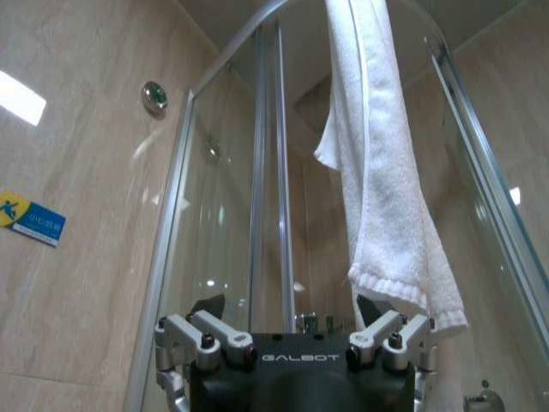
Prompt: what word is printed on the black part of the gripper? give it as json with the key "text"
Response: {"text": "GALBOT"}

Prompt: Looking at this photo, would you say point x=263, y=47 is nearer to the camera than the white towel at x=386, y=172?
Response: nope

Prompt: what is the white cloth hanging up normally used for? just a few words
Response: drying yourself off

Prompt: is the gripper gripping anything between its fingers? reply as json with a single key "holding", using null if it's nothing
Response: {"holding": null}

